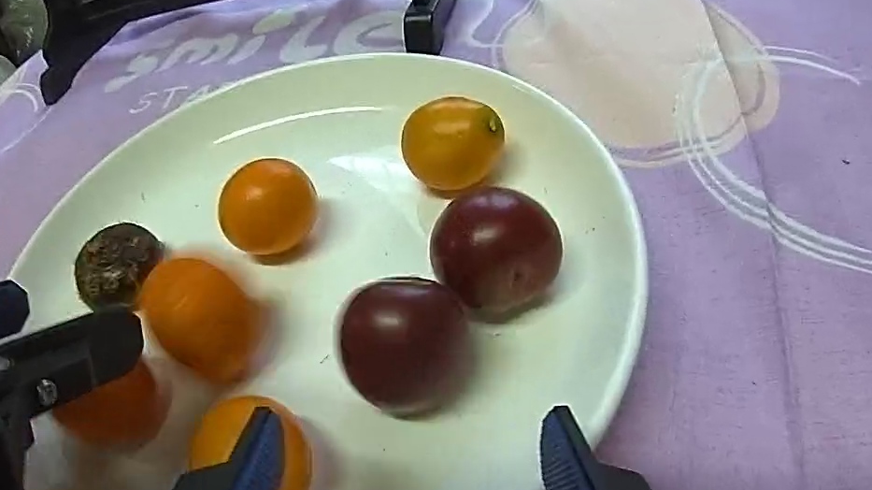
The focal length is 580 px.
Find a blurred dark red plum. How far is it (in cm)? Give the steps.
Position in the image: (403, 343)
Edges: (402, 278), (402, 414)
Apparent size = 414 - 278 = 136 px
Physical size ~ 3.8 cm
Distance = focal length * physical size / apparent size = 580 * 3.8 / 136 = 16.2 cm
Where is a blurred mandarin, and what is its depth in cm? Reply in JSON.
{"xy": [198, 317], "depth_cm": 17.3}
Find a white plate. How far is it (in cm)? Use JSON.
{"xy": [597, 198], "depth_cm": 18.9}
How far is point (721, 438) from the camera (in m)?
0.152
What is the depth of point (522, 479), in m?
0.142
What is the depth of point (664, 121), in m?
0.237
